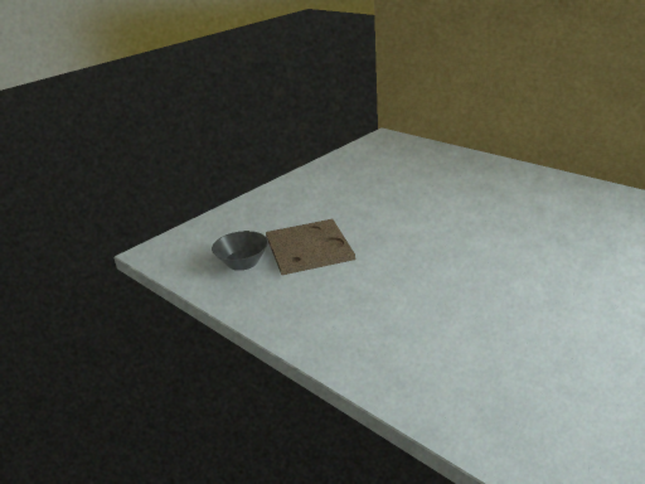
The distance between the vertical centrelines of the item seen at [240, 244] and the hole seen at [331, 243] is 16.5 centimetres.
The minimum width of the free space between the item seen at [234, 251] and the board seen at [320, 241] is 1.8 centimetres.
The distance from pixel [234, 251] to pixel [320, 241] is 16.0 centimetres.
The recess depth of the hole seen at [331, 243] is 0.6 centimetres.
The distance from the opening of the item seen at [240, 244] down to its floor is 3.0 centimetres.
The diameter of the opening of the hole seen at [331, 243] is 4.6 centimetres.
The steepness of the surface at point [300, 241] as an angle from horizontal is 0°.
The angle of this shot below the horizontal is 30°.
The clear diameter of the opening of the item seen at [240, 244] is 9.7 centimetres.
